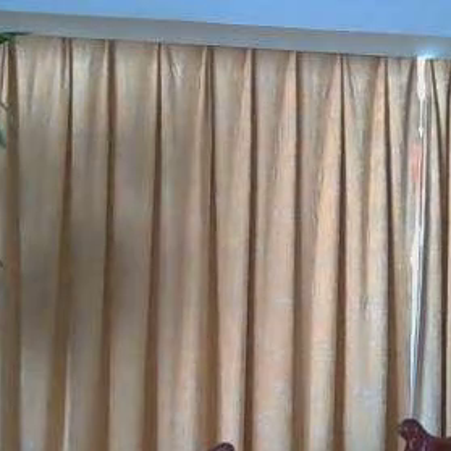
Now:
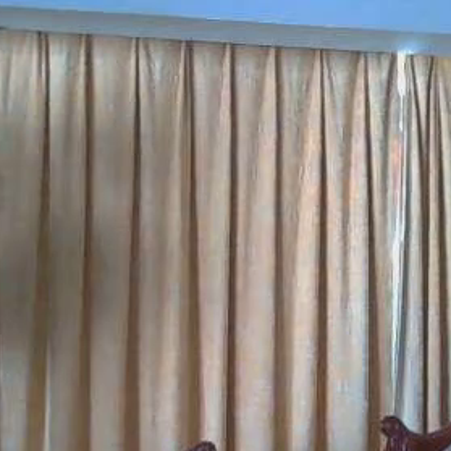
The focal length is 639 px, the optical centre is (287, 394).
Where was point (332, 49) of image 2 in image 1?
[352, 54]
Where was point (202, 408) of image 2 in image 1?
[221, 410]
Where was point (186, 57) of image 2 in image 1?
[207, 62]
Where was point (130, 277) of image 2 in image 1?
[150, 279]
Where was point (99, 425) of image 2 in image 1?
[118, 427]
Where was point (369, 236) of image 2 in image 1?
[388, 240]
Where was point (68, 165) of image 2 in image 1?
[90, 169]
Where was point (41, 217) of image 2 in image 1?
[63, 220]
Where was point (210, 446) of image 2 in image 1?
[229, 448]
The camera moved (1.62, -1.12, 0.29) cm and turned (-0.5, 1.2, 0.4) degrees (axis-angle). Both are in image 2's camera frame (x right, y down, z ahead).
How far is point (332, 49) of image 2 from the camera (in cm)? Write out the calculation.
Match in image 1: (352, 54)
Lens distortion: small
With the camera's turn undone = (352, 54) rotated by (0.5, -1.2, -0.4) degrees = (336, 47)
Parallax in x = 336 - 332 = 4 px, too small to triangulate
Depth by eye ~ 242.0 cm
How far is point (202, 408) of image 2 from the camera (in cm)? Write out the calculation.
Match in image 1: (221, 410)
Lens distortion: small
With the camera's turn undone = (221, 410) rotated by (0.5, -1.2, -0.4) degrees = (208, 405)
Parallax in x = 208 - 202 = 6 px, too small to triangulate
Depth by eye ~ 239.7 cm
